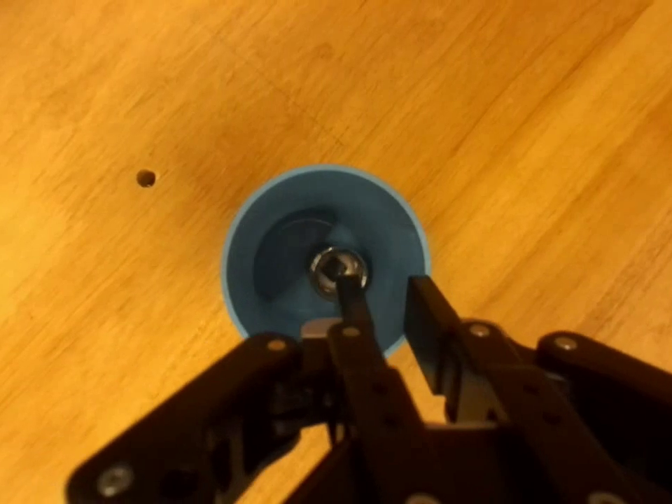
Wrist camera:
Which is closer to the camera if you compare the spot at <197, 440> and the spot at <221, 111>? The spot at <197, 440> is nearer the lens.
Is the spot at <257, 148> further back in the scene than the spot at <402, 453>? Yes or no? Yes
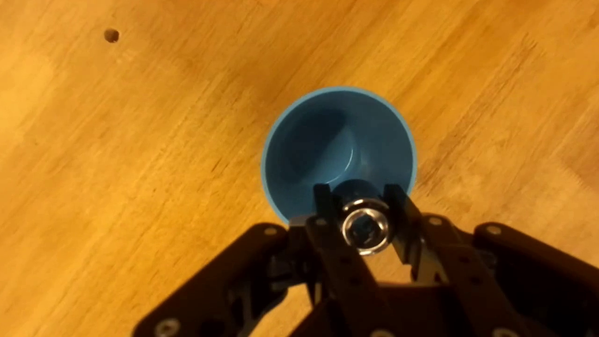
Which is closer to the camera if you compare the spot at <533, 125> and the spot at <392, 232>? The spot at <392, 232> is nearer the lens.
